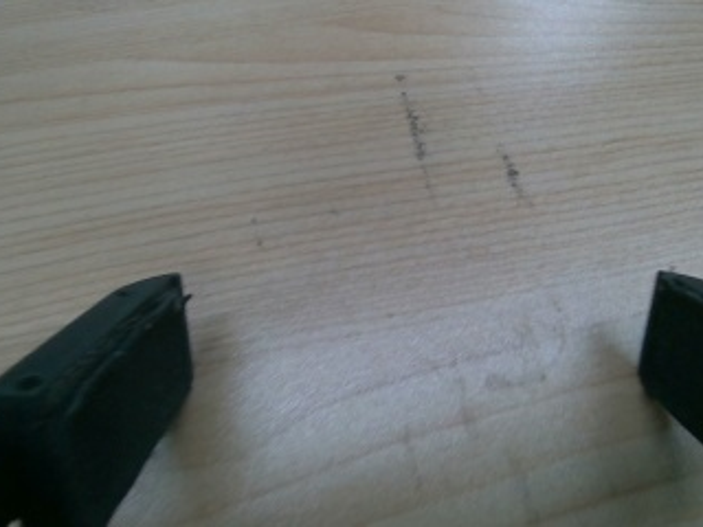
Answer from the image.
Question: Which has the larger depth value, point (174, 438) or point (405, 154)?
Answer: point (405, 154)

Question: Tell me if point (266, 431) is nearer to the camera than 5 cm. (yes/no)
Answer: No

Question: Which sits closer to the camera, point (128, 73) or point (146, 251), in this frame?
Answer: point (146, 251)

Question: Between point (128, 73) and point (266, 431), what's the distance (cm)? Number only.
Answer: 10.8

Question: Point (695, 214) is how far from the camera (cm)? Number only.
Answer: 11.1

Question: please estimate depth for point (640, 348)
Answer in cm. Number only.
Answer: 9.8

